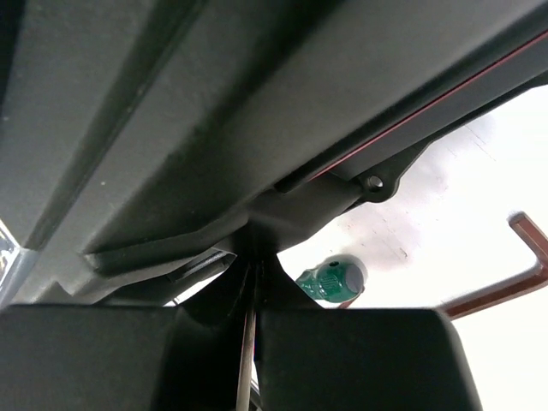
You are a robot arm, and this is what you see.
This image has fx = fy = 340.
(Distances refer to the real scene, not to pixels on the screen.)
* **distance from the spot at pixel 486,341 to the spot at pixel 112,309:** 29.1 cm
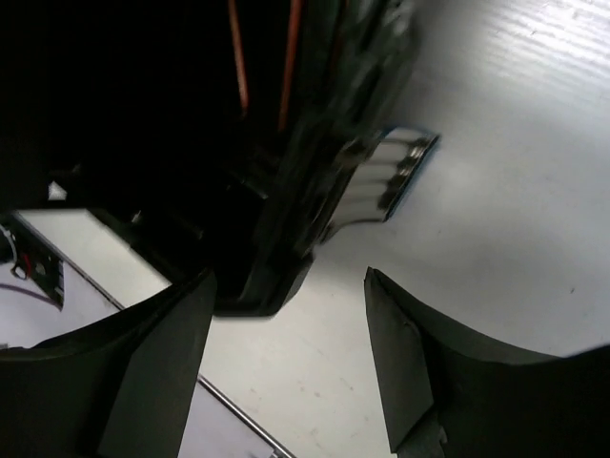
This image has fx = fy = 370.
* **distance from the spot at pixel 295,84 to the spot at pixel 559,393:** 24.5 cm
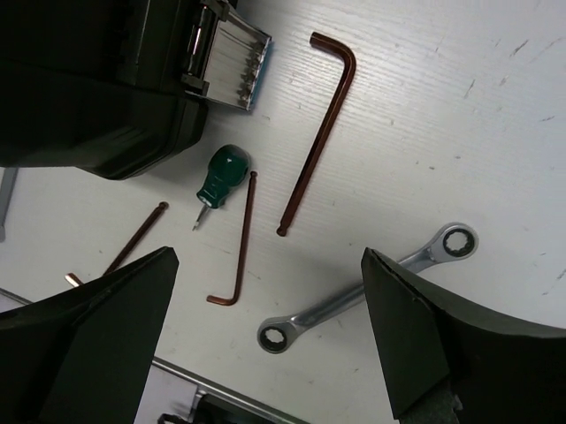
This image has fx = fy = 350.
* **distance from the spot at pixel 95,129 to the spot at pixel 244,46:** 13.8 cm
